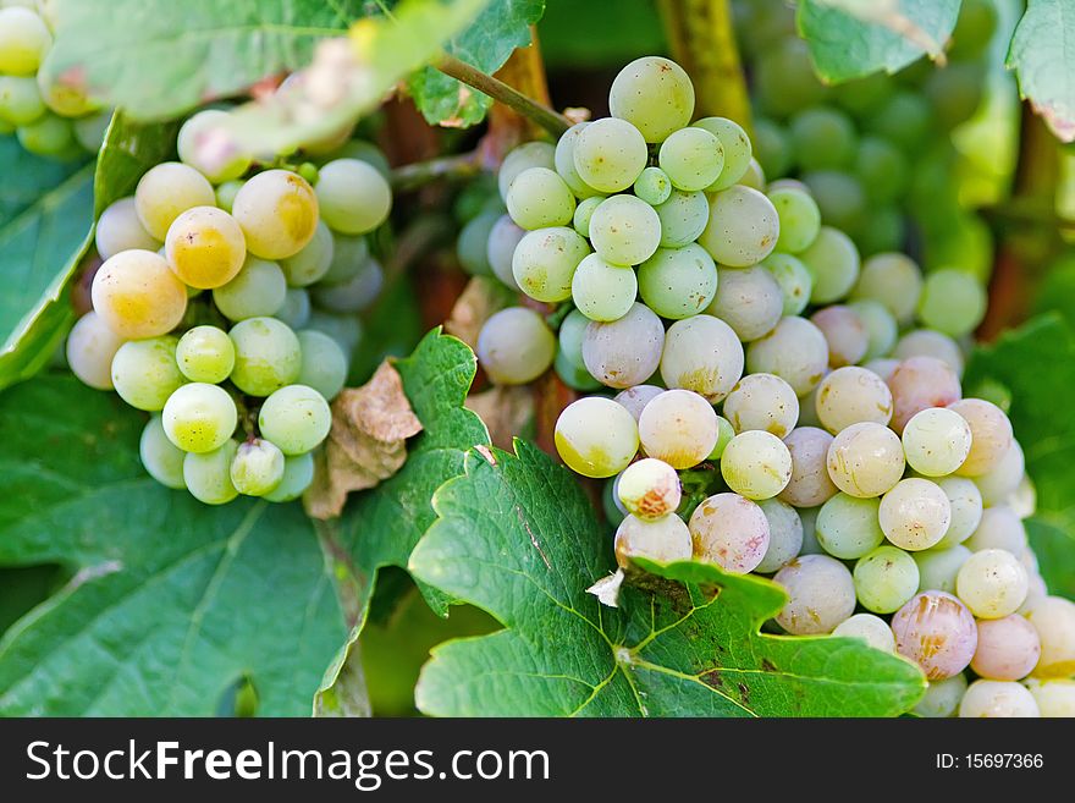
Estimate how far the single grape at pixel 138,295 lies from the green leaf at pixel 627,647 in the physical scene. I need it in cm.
9.5 cm

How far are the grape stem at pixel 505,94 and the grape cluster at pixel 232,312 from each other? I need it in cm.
5.7 cm

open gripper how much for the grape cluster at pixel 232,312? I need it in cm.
5.3 cm

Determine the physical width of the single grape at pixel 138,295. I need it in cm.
1.4 cm

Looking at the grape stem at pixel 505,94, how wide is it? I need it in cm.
0.3 cm

